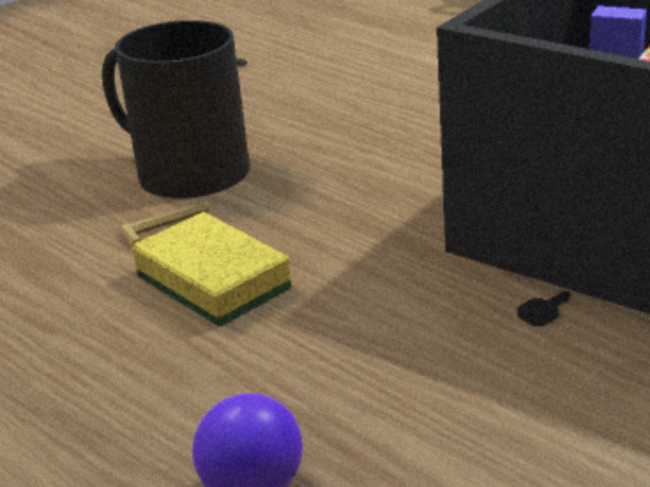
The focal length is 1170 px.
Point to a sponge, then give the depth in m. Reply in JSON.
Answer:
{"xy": [212, 267], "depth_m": 0.790}

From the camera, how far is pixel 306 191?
926mm

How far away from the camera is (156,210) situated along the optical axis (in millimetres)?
919

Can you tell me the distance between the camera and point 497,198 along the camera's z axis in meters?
0.777

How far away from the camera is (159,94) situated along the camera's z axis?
0.888 metres

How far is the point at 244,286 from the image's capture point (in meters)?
0.777

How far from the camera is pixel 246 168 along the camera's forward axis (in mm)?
956
